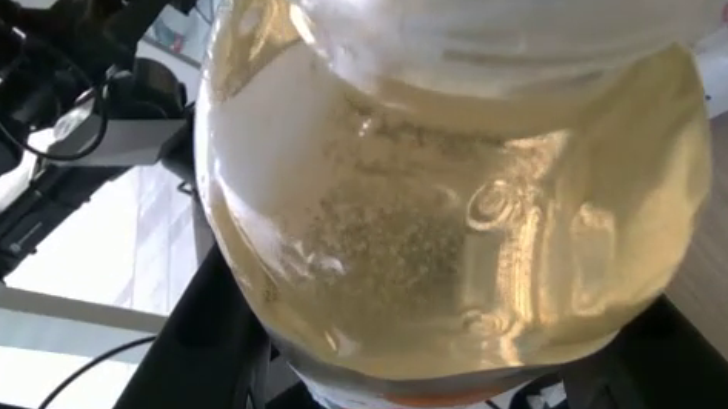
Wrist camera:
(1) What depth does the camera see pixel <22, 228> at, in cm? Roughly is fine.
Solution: 53 cm.
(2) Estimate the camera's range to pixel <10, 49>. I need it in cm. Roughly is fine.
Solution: 42 cm.
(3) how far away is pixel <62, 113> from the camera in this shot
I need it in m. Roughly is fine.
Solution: 0.45 m.
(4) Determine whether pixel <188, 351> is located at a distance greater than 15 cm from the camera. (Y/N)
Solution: N.
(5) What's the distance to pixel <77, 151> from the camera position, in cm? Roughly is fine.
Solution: 45 cm.
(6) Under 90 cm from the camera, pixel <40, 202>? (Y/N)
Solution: Y.
